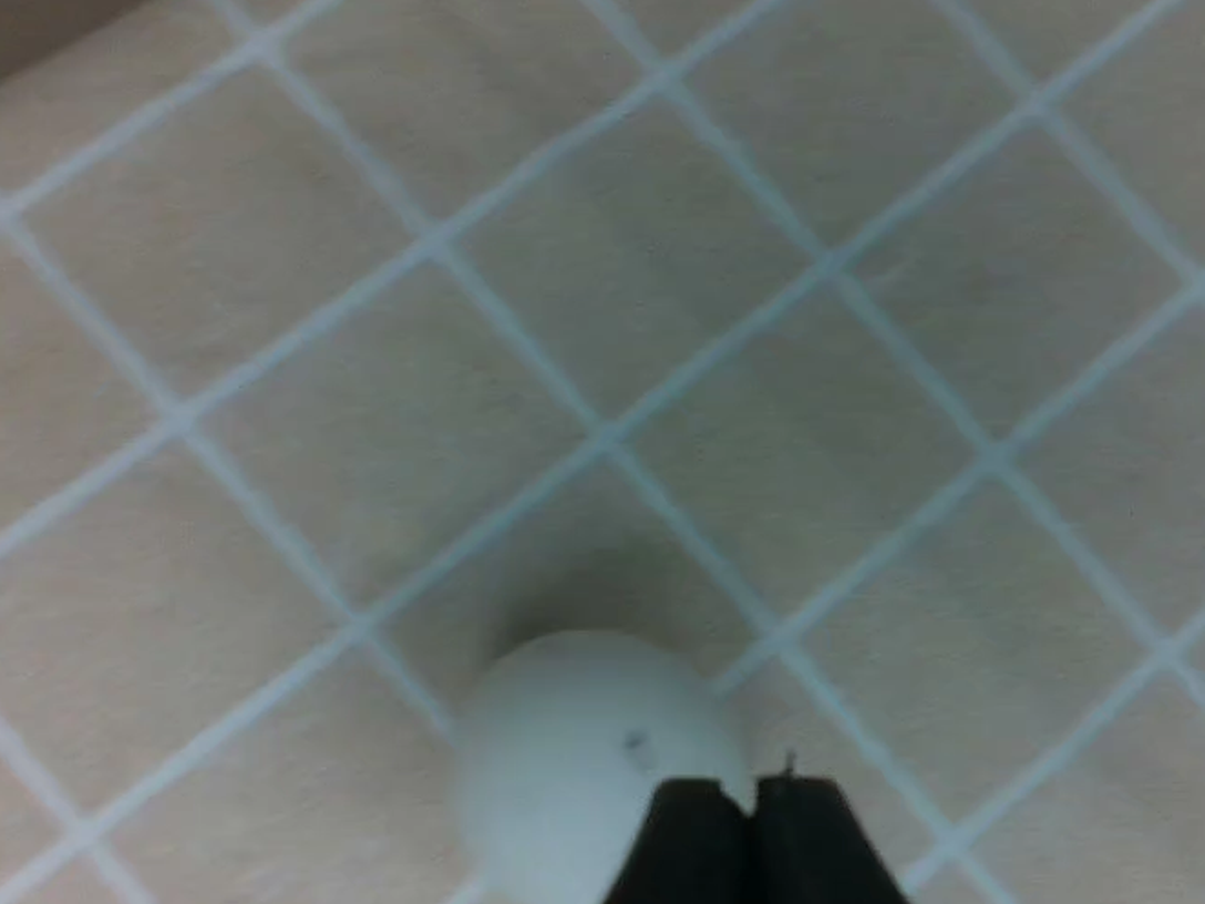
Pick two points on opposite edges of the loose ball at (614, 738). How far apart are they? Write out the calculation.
Real size ≈ 3.6 cm
Edges: (464, 842), (704, 677)
Apparent size = sqrt((704 - 464)^2 + (842 - 677)^2) = 291 px
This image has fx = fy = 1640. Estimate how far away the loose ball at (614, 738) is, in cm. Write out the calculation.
Distance from the camera = focal length * real size / apparent size = 1640 * 3.6 / 291 = 20.3 cm
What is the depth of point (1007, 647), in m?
0.246
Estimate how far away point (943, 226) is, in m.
0.258
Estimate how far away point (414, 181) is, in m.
0.246
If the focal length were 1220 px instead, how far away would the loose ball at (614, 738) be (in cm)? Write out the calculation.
Distance from the camera = focal length * real size / apparent size = 1220 * 3.6 / 291 = 15.1 cm
